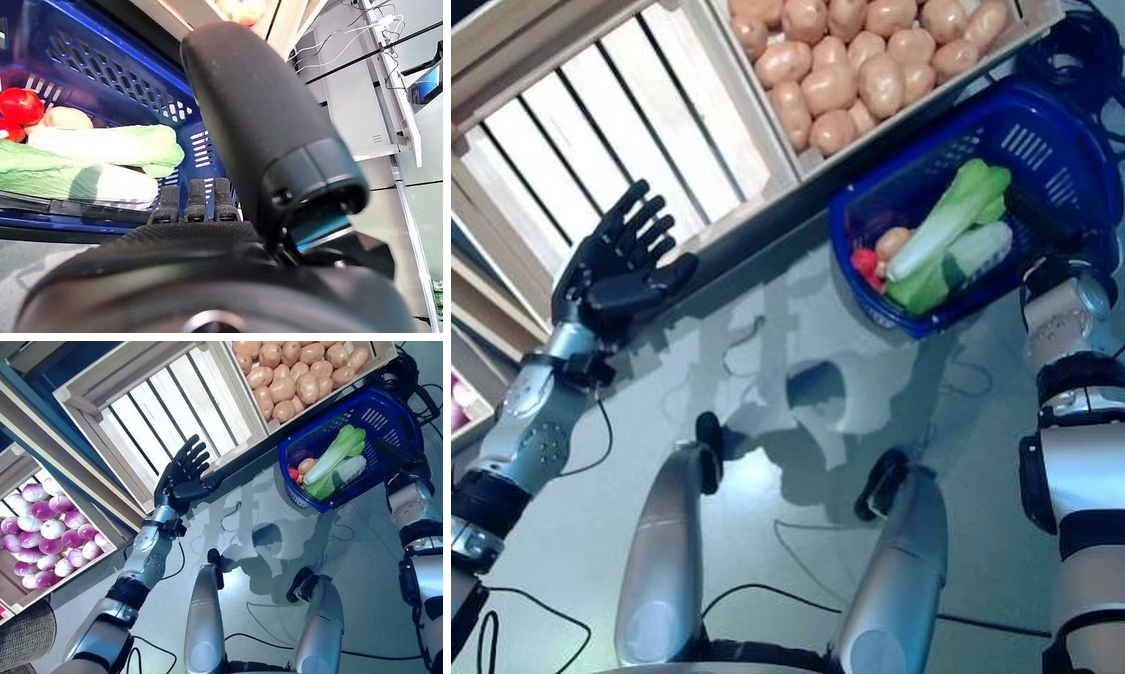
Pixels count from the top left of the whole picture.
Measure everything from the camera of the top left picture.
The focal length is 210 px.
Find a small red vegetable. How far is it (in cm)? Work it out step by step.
Position in the image: (19, 105)
Edge pixels: (21, 89), (21, 125)
Span in the image = 125 - 89 = 36 px
Real span ~ 6.9 cm
Depth = focal length * real span / span in the image = 210 * 6.9 / 36 = 40.2 cm
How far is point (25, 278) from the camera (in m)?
0.44
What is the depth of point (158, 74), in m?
0.41
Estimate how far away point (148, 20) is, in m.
0.34
